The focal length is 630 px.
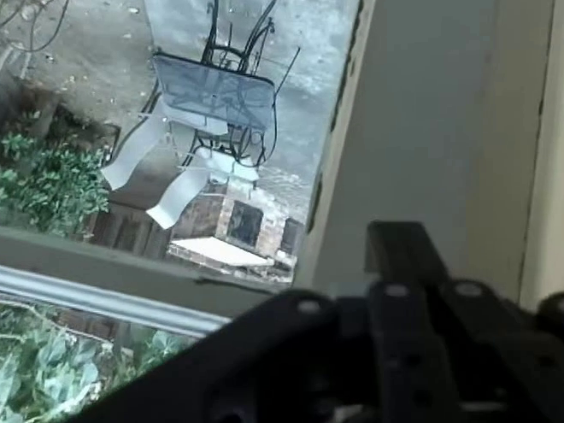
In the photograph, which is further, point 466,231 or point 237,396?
point 466,231

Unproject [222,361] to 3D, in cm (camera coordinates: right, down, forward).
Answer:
(-1.0, 2.5, 10.4)

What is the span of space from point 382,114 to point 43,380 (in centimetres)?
281.1

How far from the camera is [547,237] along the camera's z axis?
0.263m

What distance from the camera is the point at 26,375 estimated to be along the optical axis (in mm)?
2736

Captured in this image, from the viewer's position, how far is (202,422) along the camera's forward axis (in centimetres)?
9.2

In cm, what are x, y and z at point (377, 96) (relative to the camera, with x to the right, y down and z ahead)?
(4.2, -5.1, 27.5)

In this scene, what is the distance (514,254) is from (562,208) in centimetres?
3.1

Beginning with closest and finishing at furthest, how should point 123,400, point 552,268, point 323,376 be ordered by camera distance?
point 123,400, point 323,376, point 552,268

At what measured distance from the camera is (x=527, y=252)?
276 mm

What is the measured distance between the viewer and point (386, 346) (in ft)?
0.333

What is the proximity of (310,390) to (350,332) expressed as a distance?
14 millimetres

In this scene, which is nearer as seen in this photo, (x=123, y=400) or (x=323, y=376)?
(x=123, y=400)

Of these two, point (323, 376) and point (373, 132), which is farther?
point (373, 132)

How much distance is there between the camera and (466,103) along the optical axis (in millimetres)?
280

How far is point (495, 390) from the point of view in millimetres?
103

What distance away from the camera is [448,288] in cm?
13.0

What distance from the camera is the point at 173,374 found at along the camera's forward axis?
10.0 cm

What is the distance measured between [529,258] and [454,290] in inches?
6.34

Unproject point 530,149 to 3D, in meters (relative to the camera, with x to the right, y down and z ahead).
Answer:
(0.114, -0.029, 0.289)

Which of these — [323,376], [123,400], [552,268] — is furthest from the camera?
[552,268]

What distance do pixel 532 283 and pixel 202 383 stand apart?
204 millimetres

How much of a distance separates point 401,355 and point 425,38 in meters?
0.218
